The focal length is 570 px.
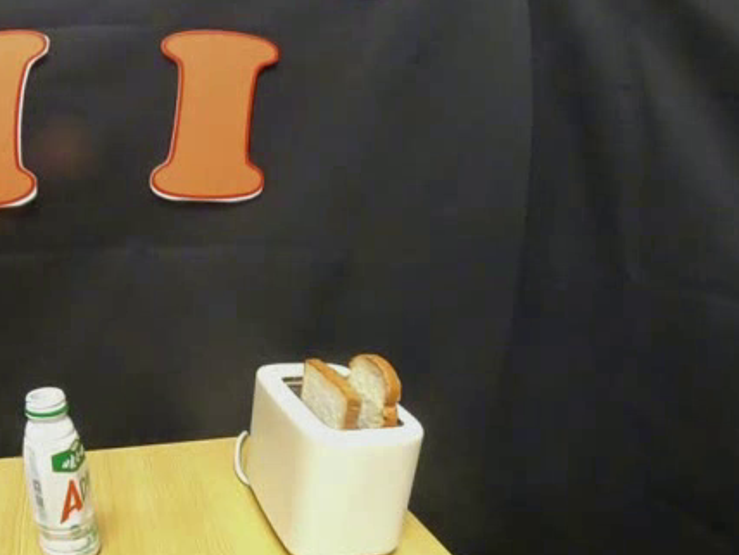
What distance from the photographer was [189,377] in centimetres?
78.1

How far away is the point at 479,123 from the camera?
96.1 cm

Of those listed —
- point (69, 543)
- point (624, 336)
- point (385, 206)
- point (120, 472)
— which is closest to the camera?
point (69, 543)

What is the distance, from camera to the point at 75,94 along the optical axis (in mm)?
655

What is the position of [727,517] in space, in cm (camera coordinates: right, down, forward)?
(49.3, 29.9, 55.7)

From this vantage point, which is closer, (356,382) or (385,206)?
(356,382)

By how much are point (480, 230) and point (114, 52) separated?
67.3cm

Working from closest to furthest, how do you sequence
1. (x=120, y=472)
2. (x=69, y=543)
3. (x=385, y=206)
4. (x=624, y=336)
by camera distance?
1. (x=69, y=543)
2. (x=120, y=472)
3. (x=624, y=336)
4. (x=385, y=206)

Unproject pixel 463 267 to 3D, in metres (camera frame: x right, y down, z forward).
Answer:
(0.166, -0.026, 0.976)

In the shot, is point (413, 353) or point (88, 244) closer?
point (88, 244)

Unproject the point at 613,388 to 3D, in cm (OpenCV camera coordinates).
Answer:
(37.3, 16.2, 76.8)

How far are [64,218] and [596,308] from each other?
2.568ft

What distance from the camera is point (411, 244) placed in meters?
0.93

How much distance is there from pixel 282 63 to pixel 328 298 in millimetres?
427

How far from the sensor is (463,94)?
3.086ft

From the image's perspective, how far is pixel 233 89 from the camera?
2.495ft

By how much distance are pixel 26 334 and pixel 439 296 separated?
66.3 centimetres

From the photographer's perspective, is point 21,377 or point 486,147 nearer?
point 21,377

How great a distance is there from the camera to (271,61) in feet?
2.55

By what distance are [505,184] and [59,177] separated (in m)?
0.73

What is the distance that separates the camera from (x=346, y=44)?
32.83 inches

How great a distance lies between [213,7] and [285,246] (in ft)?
1.46

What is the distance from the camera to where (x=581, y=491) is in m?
0.77
